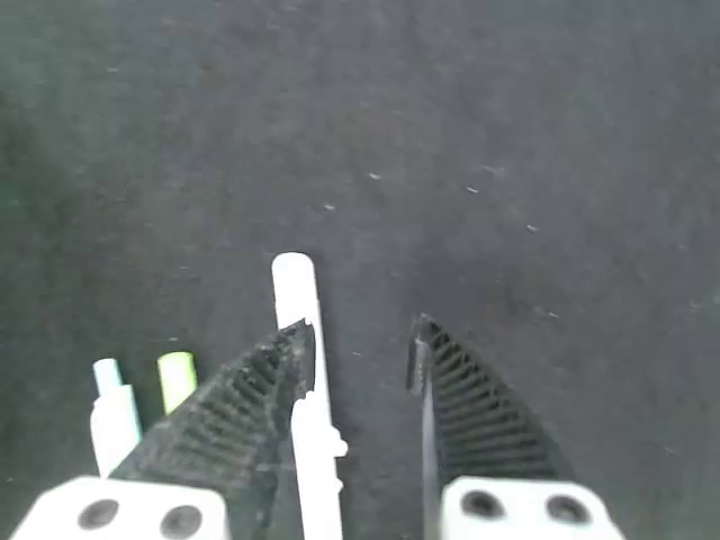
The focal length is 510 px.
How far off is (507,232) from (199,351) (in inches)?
4.38

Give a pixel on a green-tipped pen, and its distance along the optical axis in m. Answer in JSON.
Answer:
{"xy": [176, 377], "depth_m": 0.169}

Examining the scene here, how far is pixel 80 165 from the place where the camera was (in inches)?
6.14

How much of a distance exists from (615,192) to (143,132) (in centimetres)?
15.2

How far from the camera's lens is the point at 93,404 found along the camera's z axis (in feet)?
0.569

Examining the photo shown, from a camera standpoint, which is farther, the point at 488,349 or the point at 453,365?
the point at 488,349

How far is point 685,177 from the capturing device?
17.1cm

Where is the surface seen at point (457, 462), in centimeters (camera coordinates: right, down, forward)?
(1.7, 3.3, 8.7)

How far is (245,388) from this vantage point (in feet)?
0.344

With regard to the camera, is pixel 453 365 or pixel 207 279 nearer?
pixel 453 365

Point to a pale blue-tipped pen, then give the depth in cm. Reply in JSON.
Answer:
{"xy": [108, 398], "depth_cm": 16.8}

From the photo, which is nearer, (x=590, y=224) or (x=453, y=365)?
(x=453, y=365)

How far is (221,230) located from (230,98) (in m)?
0.041

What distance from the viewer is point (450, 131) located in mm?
161

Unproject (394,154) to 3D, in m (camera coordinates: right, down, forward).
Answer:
(0.013, -0.036, 0.162)

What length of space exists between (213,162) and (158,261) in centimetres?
3.7

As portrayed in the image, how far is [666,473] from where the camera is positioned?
0.647ft

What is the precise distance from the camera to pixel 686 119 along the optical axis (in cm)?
16.5

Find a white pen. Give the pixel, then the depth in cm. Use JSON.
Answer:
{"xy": [296, 291], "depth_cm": 16.4}

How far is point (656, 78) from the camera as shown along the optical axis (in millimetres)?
162
